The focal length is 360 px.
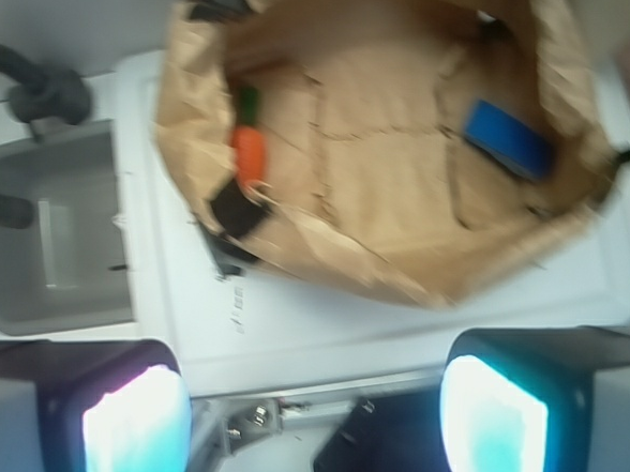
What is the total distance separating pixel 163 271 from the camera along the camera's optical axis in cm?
29.1

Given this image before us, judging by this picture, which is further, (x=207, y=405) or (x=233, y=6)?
(x=207, y=405)

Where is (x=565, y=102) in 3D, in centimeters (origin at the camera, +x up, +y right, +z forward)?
(7.4, 13.9, 18.9)

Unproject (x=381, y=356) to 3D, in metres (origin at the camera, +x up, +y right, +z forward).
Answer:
(-0.095, 0.053, 0.277)

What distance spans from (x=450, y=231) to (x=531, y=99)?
117 mm

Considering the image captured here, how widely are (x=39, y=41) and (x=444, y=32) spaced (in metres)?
0.342

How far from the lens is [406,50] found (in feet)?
0.967

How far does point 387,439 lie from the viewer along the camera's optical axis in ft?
0.807

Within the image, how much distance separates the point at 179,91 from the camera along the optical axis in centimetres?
18.7

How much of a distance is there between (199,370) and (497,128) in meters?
0.302

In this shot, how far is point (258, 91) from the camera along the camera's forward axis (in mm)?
294

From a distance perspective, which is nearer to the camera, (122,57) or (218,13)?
(218,13)

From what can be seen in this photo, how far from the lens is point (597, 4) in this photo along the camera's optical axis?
10.15 inches

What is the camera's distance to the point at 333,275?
169 mm

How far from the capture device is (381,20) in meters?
0.284

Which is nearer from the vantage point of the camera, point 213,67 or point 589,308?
point 213,67

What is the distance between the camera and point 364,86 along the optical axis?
0.969ft

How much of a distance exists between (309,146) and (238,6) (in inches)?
4.66

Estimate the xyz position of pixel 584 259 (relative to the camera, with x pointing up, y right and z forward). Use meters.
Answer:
(-0.019, 0.217, 0.276)

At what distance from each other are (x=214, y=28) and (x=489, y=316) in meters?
0.274

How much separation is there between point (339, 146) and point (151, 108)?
170 millimetres
